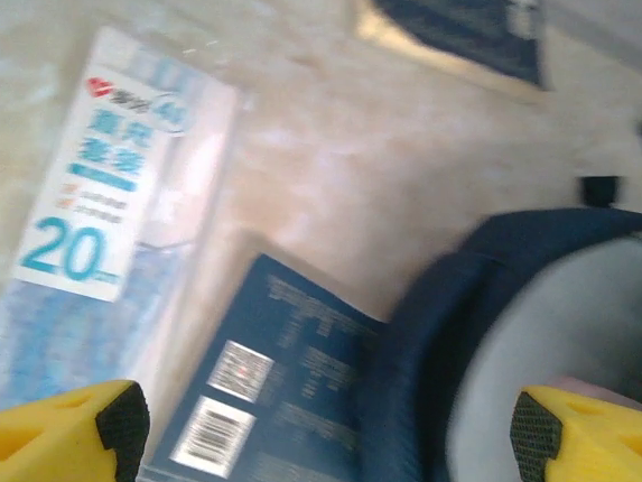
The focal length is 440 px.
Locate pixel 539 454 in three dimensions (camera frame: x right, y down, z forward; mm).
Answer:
(42, 41, 83)

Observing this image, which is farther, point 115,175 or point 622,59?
point 622,59

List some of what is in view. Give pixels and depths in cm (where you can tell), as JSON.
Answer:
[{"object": "bag", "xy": [445, 343], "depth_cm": 23.0}, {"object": "clear ruler pack", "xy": [99, 220]}, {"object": "dark blue book", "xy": [289, 398], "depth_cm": 24.3}]

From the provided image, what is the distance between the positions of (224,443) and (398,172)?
200 mm

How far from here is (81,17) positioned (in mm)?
219

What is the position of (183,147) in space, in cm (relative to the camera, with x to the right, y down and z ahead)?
(-7.3, -5.0, 23.5)

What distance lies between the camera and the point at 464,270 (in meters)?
0.25

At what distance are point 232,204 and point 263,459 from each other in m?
0.14

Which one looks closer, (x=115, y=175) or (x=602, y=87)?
(x=115, y=175)

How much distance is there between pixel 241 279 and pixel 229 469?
0.323 feet

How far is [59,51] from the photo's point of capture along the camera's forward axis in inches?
8.39

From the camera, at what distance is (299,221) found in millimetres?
266

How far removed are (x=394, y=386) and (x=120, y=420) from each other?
0.16 m

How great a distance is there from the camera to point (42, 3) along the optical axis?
211 millimetres

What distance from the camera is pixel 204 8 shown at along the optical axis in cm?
24.9

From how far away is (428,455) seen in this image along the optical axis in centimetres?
21.0

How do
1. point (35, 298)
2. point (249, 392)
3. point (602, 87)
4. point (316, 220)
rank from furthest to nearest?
point (602, 87)
point (316, 220)
point (249, 392)
point (35, 298)

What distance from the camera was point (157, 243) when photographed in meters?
0.23
